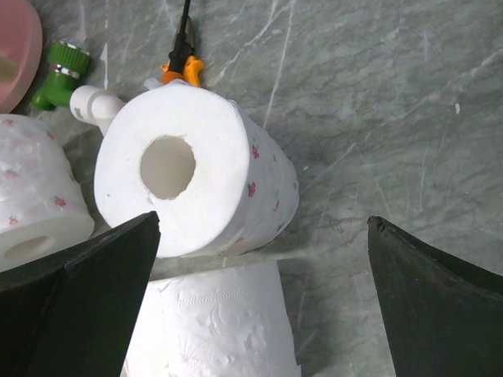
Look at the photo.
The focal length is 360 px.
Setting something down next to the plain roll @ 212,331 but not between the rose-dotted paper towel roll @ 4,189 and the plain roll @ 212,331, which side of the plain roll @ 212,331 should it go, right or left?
right

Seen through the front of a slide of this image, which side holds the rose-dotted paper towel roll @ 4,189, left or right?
left

